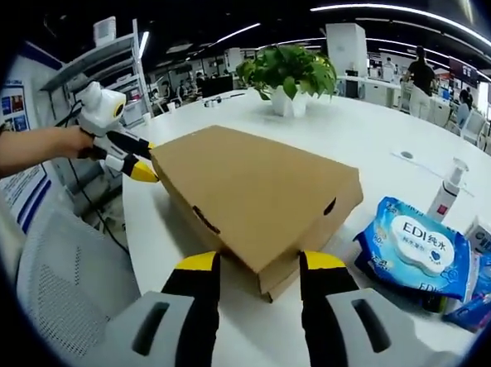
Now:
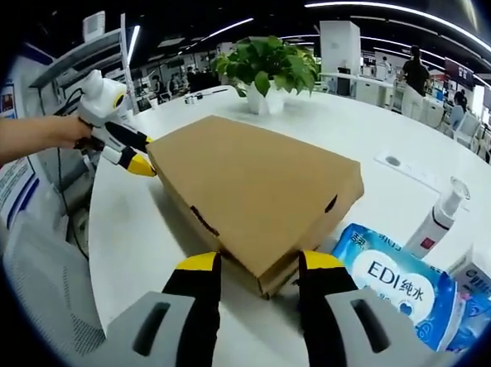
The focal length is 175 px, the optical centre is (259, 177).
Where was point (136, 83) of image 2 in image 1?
[147, 89]
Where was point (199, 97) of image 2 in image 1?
[219, 100]
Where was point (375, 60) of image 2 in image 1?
[381, 62]
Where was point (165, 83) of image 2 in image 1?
[174, 89]
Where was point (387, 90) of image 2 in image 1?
[395, 91]
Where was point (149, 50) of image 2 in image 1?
[157, 56]
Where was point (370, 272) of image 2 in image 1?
[405, 229]
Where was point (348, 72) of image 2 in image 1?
[356, 74]
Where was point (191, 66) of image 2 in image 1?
[200, 72]
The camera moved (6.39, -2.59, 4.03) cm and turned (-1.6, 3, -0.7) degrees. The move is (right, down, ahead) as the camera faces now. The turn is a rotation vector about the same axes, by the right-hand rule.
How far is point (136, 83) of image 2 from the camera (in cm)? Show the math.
Same point in image 1: (147, 89)
Lens distortion: too large to triangulate
Depth ≈ 408.7 cm
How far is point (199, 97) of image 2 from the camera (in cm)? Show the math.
Same point in image 1: (219, 100)
Lens distortion: too large to triangulate
Depth ≈ 106.9 cm
